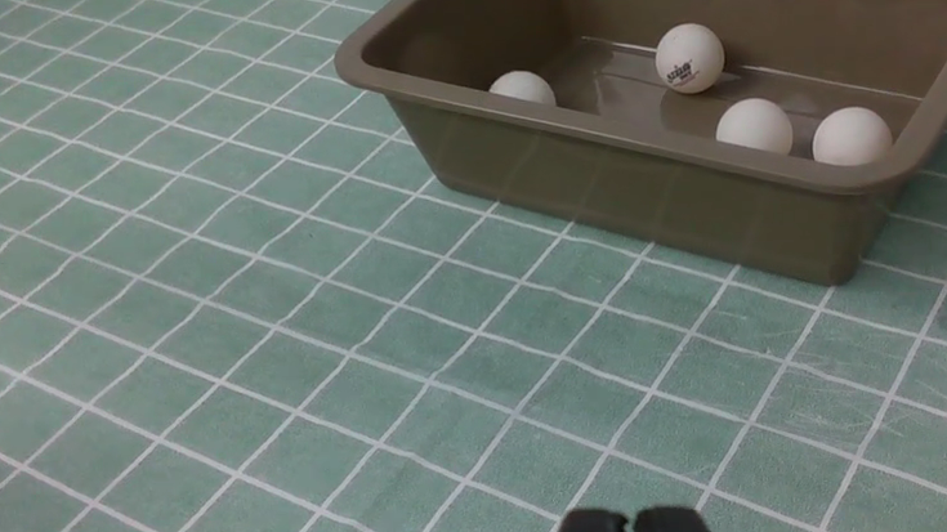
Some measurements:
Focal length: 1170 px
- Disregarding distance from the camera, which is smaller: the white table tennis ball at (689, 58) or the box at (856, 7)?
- the white table tennis ball
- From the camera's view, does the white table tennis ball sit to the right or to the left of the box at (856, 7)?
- left
